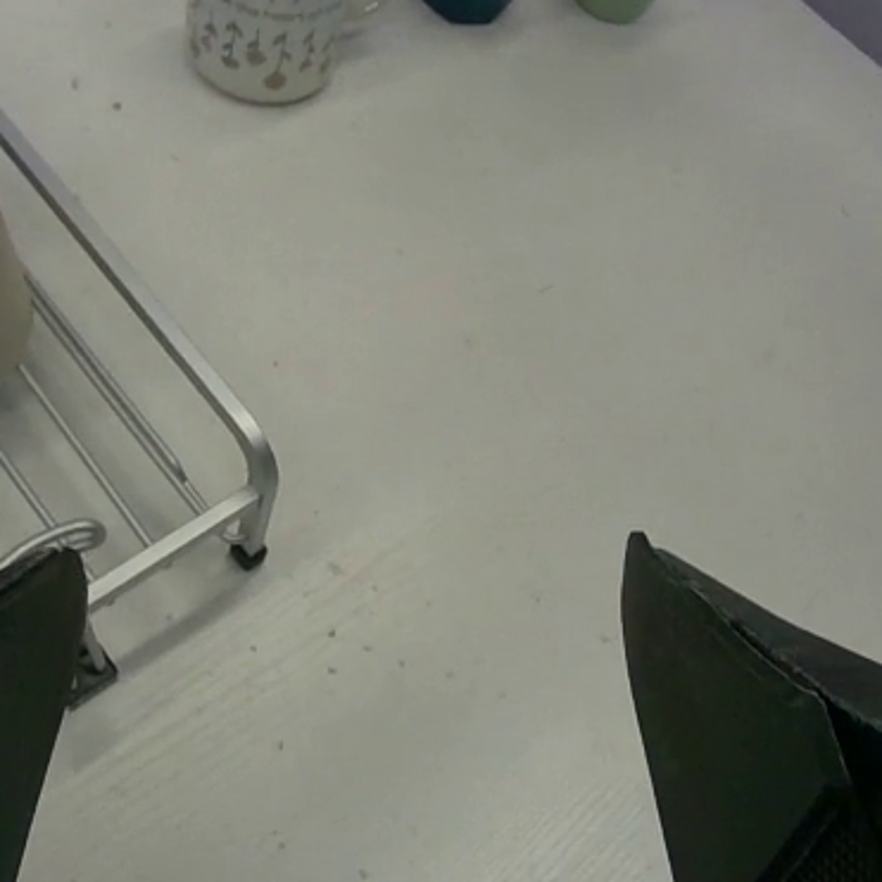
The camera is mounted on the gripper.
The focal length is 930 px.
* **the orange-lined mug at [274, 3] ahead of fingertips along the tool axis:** 39.3 centimeters
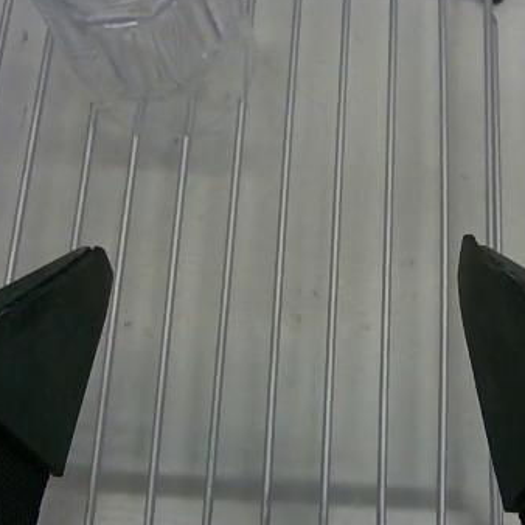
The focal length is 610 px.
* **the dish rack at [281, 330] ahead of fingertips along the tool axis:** 7.1 centimeters
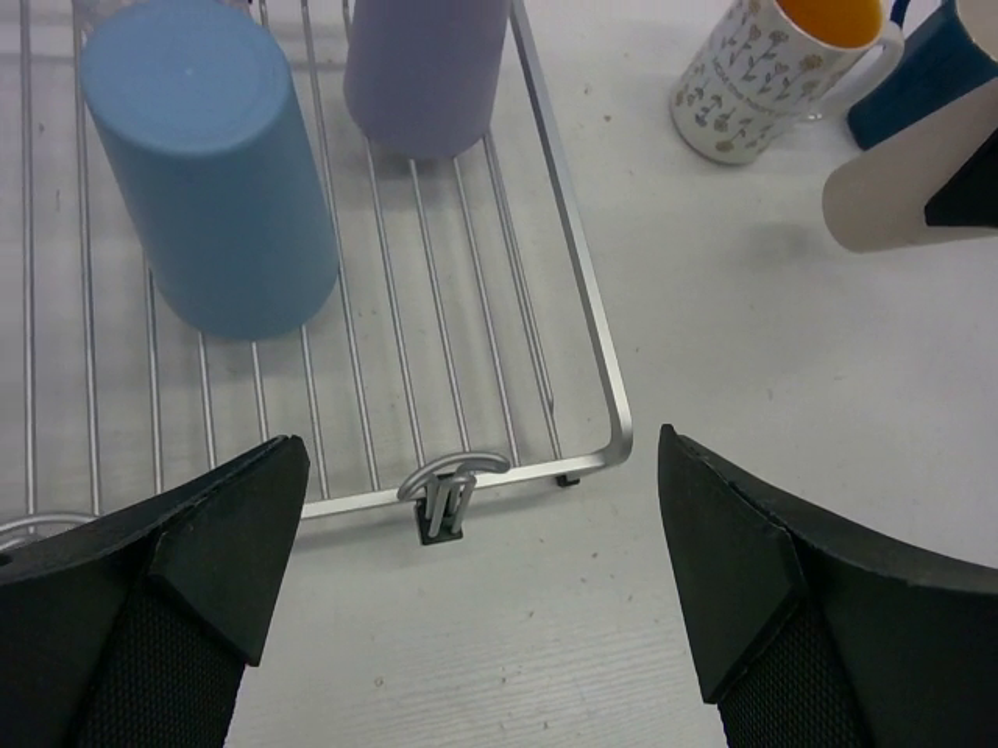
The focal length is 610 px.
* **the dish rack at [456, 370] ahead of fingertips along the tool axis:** 16.6 centimeters
